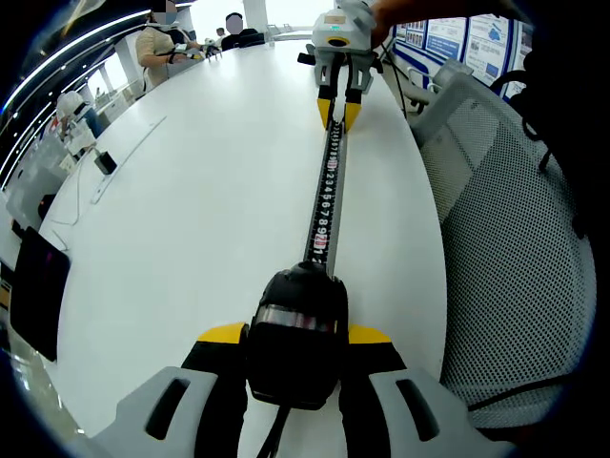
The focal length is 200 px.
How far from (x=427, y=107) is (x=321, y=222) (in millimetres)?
295

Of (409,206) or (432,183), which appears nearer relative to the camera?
(409,206)

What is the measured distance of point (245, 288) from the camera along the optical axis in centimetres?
17.7

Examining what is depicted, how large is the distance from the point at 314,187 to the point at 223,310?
166 mm

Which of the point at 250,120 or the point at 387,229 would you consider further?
the point at 250,120

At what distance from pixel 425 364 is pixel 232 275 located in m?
0.209

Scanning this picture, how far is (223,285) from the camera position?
0.179 metres

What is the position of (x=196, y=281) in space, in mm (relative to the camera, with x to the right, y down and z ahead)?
(-105, 51, 180)

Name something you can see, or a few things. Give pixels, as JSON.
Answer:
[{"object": "mesh chair", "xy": [505, 239]}]

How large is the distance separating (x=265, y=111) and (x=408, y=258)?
356 millimetres

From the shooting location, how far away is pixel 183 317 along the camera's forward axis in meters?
0.161

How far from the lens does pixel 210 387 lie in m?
0.049

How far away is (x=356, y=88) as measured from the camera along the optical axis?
0.229 meters

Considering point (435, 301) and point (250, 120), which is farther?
point (250, 120)

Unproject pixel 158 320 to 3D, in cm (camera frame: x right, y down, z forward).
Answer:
(-14.9, 9.3, 15.8)

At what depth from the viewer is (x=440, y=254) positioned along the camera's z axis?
183 mm

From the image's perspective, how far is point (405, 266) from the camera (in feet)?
0.591

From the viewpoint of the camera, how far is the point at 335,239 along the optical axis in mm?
196
